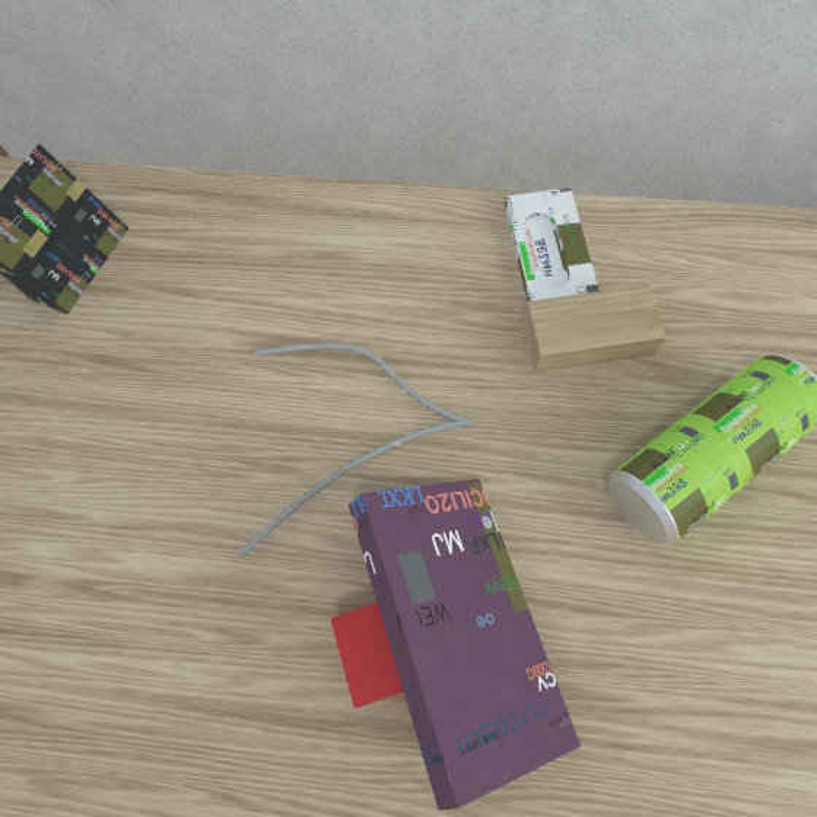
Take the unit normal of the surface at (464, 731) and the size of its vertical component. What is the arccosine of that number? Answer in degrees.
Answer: 35 deg
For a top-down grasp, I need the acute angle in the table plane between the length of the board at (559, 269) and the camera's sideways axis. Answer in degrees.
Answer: 82 deg
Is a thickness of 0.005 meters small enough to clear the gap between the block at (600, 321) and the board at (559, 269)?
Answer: yes
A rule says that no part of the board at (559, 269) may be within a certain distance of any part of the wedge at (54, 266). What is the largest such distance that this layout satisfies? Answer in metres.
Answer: 0.292 meters
